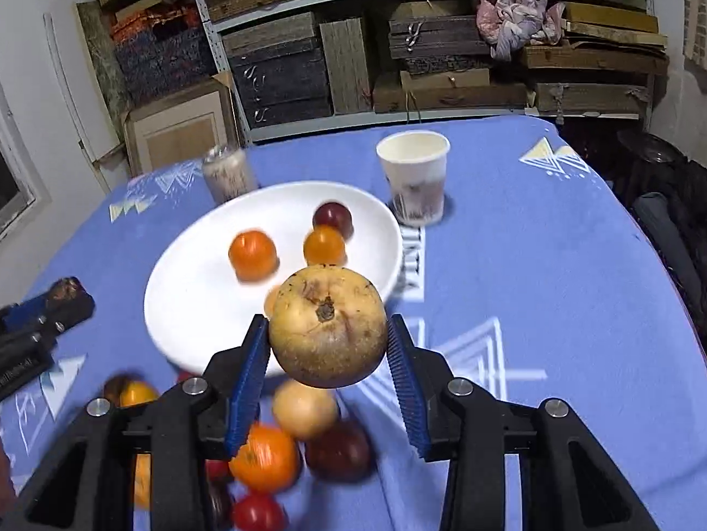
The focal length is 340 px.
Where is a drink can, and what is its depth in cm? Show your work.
Position in the image: (229, 175)
Edge pixels: (205, 180), (248, 162)
Apparent size = √((248 - 205)² + (180 - 162)²) = 47 px
Actual size ≈ 6.0 cm
Distance from the camera = focal length × actual size / apparent size = 340 × 6.0 / 47 = 43.4 cm
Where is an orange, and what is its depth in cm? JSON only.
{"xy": [265, 465], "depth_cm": 15.7}
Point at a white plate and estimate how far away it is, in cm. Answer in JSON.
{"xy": [198, 310], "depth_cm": 30.5}
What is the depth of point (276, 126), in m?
1.389
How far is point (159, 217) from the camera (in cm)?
49.5
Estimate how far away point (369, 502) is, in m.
0.153
